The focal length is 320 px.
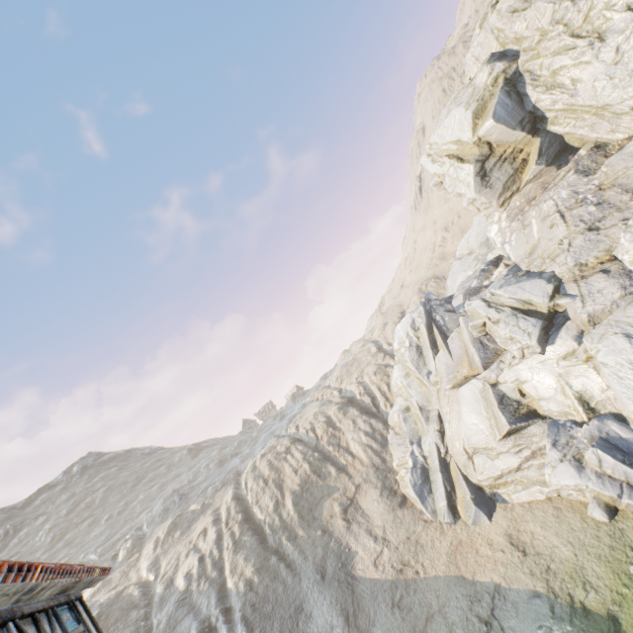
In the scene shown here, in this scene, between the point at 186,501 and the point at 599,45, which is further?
the point at 186,501

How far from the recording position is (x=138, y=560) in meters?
38.1

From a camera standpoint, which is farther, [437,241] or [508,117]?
[437,241]

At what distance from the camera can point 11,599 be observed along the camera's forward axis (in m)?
2.66

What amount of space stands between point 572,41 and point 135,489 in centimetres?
9405

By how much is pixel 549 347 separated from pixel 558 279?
4.03 m

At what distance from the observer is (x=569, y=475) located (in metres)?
14.7

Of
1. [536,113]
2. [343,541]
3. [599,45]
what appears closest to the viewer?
[599,45]

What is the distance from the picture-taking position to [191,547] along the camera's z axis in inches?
1308

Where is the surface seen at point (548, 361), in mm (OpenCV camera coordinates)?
(12962, 2515, 17688)

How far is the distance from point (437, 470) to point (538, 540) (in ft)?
23.9

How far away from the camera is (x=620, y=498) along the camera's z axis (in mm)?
12930

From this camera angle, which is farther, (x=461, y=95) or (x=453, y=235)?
(x=453, y=235)

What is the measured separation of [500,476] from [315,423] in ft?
82.2

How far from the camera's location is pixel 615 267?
52.6 ft

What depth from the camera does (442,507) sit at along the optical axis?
19.9 metres

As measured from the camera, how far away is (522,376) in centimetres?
1862

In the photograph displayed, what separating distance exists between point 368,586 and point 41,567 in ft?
73.4

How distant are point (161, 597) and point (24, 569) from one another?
3534 centimetres

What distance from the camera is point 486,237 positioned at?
3030cm

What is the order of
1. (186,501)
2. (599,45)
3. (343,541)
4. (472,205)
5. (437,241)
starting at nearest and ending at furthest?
(599,45) < (343,541) < (472,205) < (186,501) < (437,241)

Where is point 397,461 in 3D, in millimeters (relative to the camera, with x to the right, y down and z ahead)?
(6737, 12111, 26453)

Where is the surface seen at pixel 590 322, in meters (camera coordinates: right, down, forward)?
(14.08, 0.33, 16.23)
